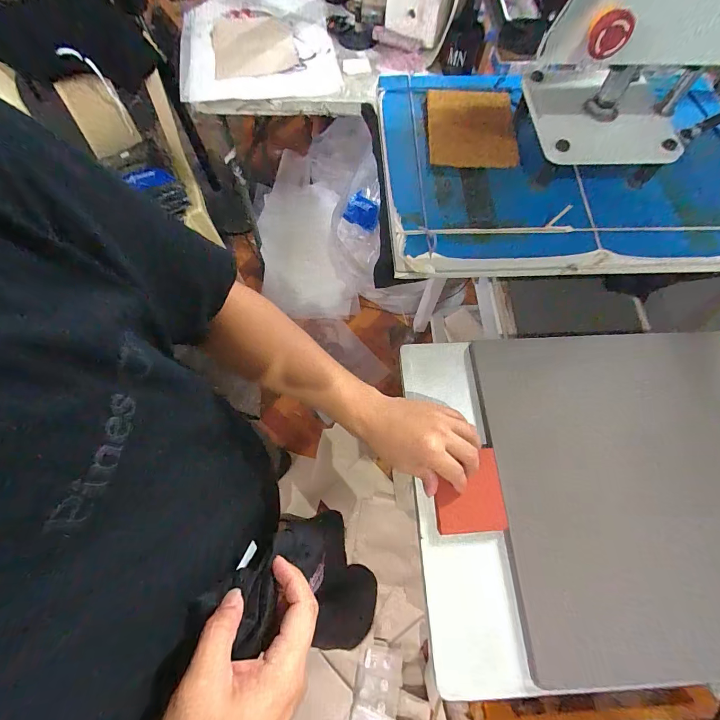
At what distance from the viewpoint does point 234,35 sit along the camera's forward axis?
109.2cm

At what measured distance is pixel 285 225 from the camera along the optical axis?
1.76 meters

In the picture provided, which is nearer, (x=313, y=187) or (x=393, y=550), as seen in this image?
(x=393, y=550)

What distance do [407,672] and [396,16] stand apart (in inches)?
74.85

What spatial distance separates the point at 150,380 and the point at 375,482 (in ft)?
3.77

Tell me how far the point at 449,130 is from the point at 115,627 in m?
0.71

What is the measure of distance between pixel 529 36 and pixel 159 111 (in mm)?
1328

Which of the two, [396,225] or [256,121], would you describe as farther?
[256,121]

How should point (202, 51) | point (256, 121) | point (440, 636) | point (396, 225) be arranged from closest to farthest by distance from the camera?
point (440, 636) < point (396, 225) < point (202, 51) < point (256, 121)

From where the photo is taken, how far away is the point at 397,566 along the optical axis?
3.752 ft

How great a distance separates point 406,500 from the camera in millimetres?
1238

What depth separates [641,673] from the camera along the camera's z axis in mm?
359

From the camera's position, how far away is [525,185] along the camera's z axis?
0.53 meters

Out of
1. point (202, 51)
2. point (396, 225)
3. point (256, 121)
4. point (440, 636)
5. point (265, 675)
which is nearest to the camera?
point (265, 675)

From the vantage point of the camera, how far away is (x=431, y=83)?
636 millimetres

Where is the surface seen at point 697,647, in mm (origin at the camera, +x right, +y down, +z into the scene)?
(346, 295, 365)

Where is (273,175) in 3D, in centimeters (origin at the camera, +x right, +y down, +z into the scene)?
(-46.2, -98.8, 190.6)

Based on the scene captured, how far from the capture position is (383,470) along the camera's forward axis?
127.9 cm

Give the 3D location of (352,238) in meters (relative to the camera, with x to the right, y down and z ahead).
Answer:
(-0.024, -0.378, 1.105)

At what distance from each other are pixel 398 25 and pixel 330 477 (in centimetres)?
143.7

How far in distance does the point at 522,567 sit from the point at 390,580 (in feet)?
2.76

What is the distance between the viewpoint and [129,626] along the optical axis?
24.4 centimetres

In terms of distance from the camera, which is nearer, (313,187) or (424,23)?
(424,23)
